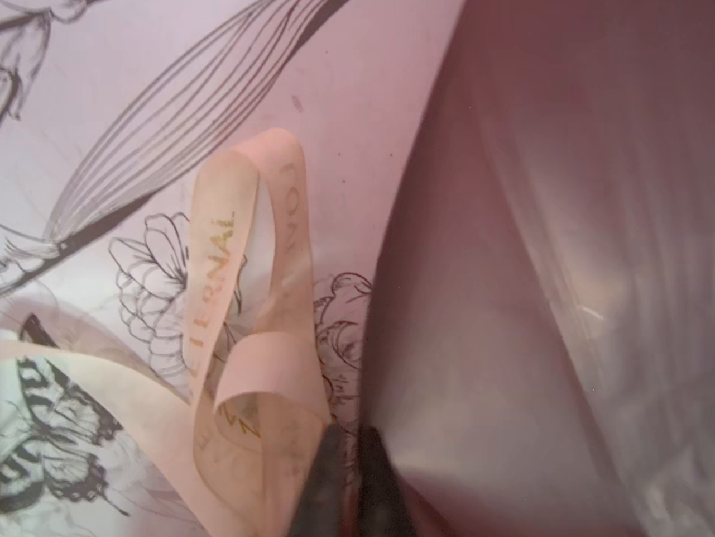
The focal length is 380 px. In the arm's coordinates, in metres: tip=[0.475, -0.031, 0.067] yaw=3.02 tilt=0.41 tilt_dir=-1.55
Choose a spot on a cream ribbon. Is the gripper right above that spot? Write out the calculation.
Cream ribbon: pixel (214, 254)
Where the gripper would land: (354, 361)
Error right in the picture: about -0.056 m
Error up in the picture: about 0.039 m
Picture right, in the arm's axes = (cos(yaw), sin(yaw)) = (cos(3.02), sin(3.02)) = (-0.993, 0.121)
Picture up, in the arm's axes = (-sin(yaw), cos(yaw)) = (-0.121, -0.993)
Move = error right * picture right + error up * picture up = -0.056 * (-0.993, 0.121) + 0.039 * (-0.121, -0.993) = (0.051, -0.046) m
New position = tip + move = (0.475, -0.031) + (0.051, -0.046) = (0.526, -0.077) m
Distance to move = sqrt(0.051^2 + (-0.046)^2) = 0.069 m
Lined up (within 0.02 m)? 0.069 >= 0.02, so no
